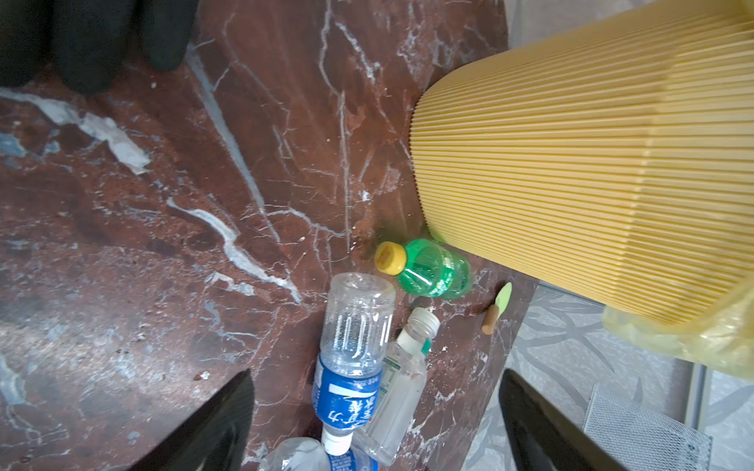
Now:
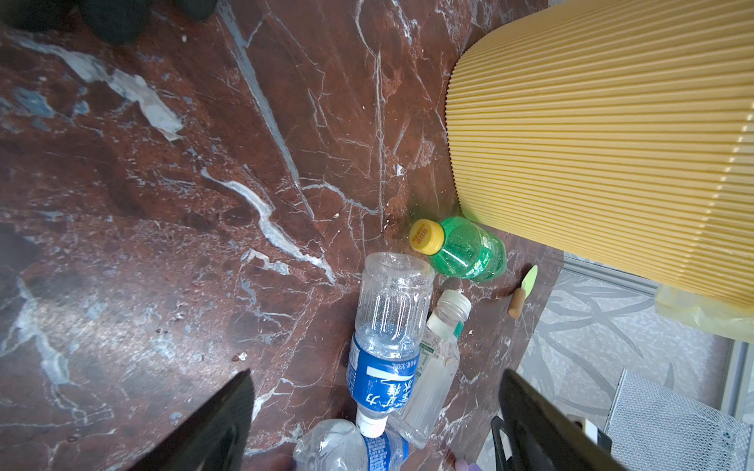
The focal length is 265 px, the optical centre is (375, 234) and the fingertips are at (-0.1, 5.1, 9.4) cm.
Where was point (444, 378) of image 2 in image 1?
[411, 395]
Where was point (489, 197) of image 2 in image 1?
[453, 221]
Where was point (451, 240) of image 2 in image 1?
[419, 260]
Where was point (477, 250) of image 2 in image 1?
[439, 270]
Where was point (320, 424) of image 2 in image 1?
[284, 443]
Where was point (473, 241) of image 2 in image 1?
[435, 262]
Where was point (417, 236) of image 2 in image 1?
[381, 257]
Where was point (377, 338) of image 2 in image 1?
[340, 356]
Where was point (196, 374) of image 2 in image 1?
[156, 393]
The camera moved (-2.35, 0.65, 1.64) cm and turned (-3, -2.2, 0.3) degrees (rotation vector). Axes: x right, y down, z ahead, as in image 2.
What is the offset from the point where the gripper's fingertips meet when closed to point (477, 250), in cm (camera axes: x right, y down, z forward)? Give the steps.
Match in image 1: (439, 270)
Lens distortion: small
With the camera's turn undone = (439, 270) rotated by (3, 2.2, -0.3) degrees = (450, 256)
Parallax in x = 450 - 477 = -27 px
Pixels from centre = 450 - 375 = 75 px
Depth = (focal length × move right - pixels from centre × move ahead) / parallax = (265 × (-2.35) - 75 × 1.64) / (-27) = (-622.75 - 123) / (-27) = -745.75 / (-27) = 27.6 cm
Right of the camera = (x - centre x) × depth / focal length = (477 - 375) × 27.6 / 265 = 10.6 cm
Down from the camera = (y - centre y) × depth / focal length = (250 - 234) × 27.6 / 265 = 1.7 cm
From the fingertips = (right, down, depth) - fingertips = (10.6, 1.7, 27.6) - (-0.1, 5.1, 9.4) = (10.7, -3.4, 18.2) cm
Would closing now pinch that exact spot? no
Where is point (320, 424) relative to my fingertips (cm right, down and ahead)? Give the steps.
Match in image 1: (284, 443)
Lens distortion: small
With the camera's turn undone = (284, 443) rotated by (3, 2.2, -0.3) degrees = (299, 420)
Parallax in x = 299 - 320 = -21 px
Pixels from centre = 299 - 375 = -76 px
Depth = (focal length × move right - pixels from centre × move ahead) / parallax = (265 × (-2.35) - (-76) × 1.64) / (-21) = (-622.75 - (-124.64)) / (-21) = -498.11 / (-21) = 23.7 cm
Right of the camera ≈ -5.0 cm
Down from the camera ≈ 16.0 cm
From the fingertips = (right, down, depth) - fingertips = (-5.0, 16.0, 23.7) - (-0.1, 5.1, 9.4) = (-4.9, 10.9, 14.3) cm
Would closing now pinch that exact spot? no
